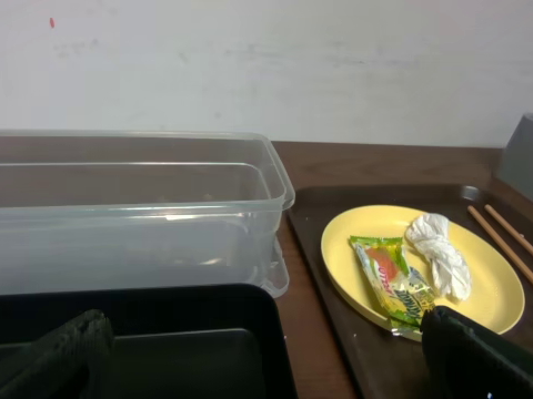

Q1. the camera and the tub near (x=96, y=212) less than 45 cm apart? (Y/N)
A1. Y

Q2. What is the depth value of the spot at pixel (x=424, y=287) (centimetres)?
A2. approximately 31.7 cm

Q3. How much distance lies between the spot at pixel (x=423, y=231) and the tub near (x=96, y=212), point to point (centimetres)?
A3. approximately 31.9 cm

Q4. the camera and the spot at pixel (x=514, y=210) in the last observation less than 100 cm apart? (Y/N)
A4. Y

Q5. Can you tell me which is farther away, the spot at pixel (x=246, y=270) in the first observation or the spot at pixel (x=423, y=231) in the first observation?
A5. the spot at pixel (x=423, y=231) in the first observation

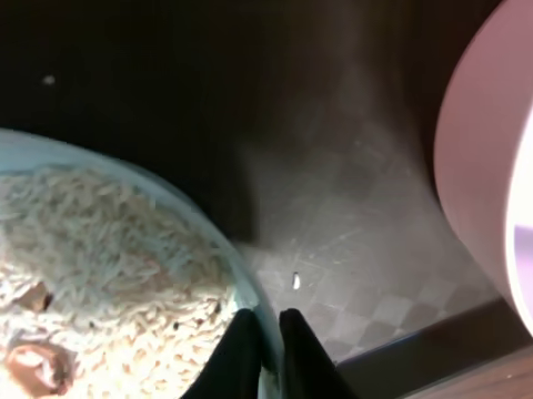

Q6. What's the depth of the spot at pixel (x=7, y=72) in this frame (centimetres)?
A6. approximately 8.8 cm

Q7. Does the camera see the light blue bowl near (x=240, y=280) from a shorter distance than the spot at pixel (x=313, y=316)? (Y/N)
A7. Y

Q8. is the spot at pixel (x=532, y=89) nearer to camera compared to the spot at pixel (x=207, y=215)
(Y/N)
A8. Y

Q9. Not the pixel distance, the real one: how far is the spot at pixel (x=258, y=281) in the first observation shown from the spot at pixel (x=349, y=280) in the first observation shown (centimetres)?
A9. approximately 8.6 cm

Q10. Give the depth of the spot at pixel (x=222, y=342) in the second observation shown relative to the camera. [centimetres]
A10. approximately 7.6 cm

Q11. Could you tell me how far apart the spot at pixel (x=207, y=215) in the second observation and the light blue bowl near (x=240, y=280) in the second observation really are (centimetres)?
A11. approximately 2.1 cm

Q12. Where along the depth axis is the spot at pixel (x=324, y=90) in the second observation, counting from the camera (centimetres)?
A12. approximately 10.0 cm

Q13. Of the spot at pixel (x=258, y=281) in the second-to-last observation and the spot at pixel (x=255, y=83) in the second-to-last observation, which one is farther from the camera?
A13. the spot at pixel (x=255, y=83) in the second-to-last observation

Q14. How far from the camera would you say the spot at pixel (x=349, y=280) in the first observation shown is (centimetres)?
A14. approximately 33.5 cm

